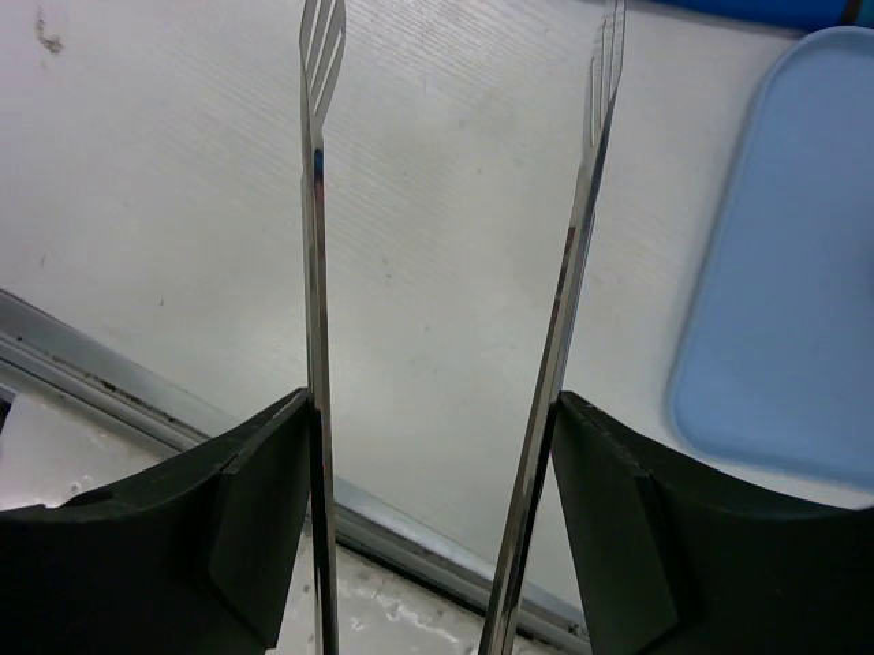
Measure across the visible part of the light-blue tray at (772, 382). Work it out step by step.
Real size ≈ 20.8 cm
Edge pixels: (770, 71), (770, 467)
Size in pixels = 467 - 71 = 396 px
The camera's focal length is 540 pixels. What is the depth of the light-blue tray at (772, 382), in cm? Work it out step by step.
Distance from the camera = focal length · real size / size in pixels = 540 · 20.8 / 396 = 28.4 cm
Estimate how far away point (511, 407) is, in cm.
30.3
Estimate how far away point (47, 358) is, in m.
0.314
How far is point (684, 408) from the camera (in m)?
0.296
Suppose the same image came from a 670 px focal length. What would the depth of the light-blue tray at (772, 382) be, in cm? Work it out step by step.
Distance from the camera = focal length · real size / size in pixels = 670 · 20.8 / 396 = 35.2 cm
